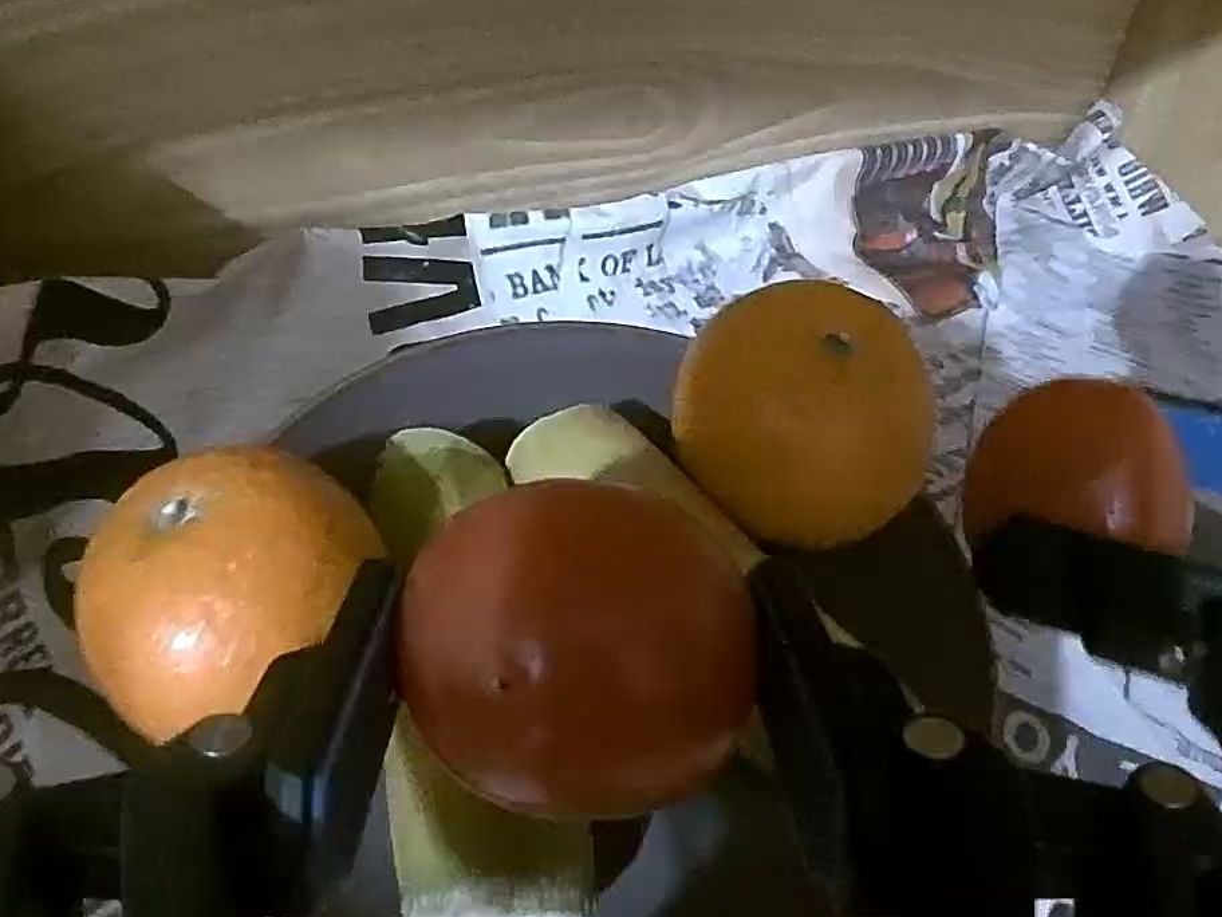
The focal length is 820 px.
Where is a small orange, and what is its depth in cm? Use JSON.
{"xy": [805, 408], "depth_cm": 17.1}
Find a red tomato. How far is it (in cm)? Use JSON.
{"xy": [1088, 456], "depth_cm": 11.4}
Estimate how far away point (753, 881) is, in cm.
14.3
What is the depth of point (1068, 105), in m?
0.35
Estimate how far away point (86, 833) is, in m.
0.06
